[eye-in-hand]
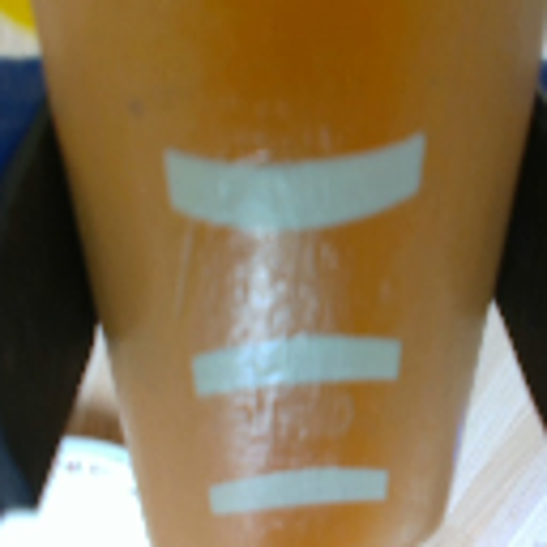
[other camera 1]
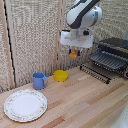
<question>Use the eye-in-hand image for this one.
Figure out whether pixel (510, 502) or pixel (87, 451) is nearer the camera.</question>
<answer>pixel (87, 451)</answer>
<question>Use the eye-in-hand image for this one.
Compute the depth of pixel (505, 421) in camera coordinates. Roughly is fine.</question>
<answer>38 cm</answer>
